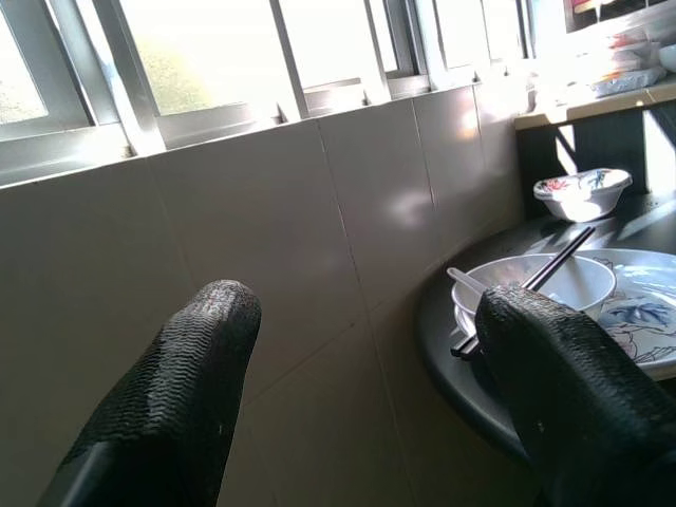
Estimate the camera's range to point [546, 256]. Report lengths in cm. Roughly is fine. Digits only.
43
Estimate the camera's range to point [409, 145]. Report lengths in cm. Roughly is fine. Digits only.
59
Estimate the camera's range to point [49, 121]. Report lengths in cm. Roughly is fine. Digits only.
37
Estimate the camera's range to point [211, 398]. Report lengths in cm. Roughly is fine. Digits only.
7
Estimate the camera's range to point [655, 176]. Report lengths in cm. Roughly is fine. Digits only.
76
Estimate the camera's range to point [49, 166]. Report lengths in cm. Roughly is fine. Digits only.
34
